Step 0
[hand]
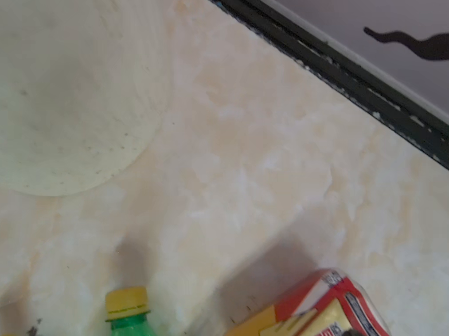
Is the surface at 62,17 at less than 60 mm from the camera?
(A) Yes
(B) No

B

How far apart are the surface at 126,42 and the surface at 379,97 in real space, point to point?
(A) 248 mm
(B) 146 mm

A

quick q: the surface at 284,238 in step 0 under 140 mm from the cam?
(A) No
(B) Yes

A

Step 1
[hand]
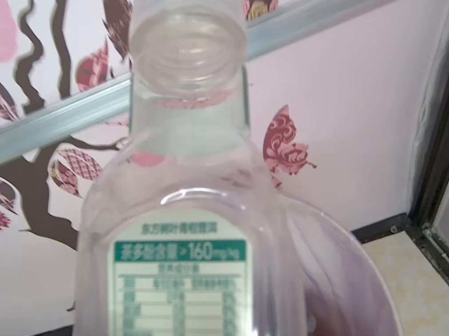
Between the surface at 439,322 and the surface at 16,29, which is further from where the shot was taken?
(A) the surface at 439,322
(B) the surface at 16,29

A

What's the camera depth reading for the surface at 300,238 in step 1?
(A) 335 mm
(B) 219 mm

A

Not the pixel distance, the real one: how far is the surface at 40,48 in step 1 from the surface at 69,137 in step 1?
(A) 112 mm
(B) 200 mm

A

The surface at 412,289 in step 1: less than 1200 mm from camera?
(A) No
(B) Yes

B

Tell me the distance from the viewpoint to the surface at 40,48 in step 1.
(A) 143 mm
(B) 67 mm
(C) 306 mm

C

